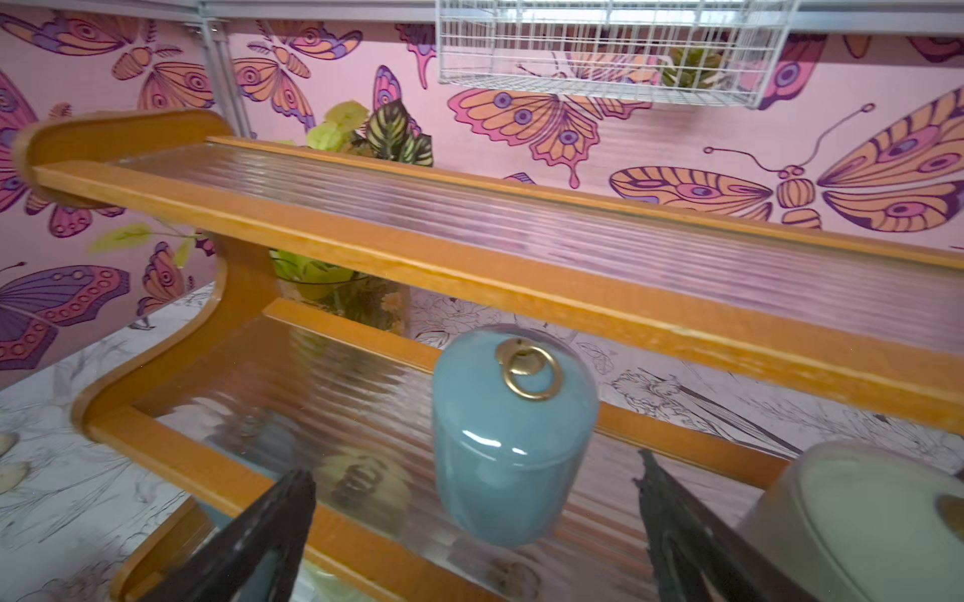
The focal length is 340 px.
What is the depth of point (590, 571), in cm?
17.0
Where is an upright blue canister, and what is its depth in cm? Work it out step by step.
Position in the image: (513, 443)
Opposite edges: (432, 410), (582, 460)
Span in the image = √((582 − 432)² + (460 − 410)²) = 158 px
Physical span ≈ 6.7 cm
Distance from the camera = focal length × physical span ÷ span in the image = 340 × 6.7 ÷ 158 = 14.4 cm
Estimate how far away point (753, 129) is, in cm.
39.9
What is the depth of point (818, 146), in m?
0.385
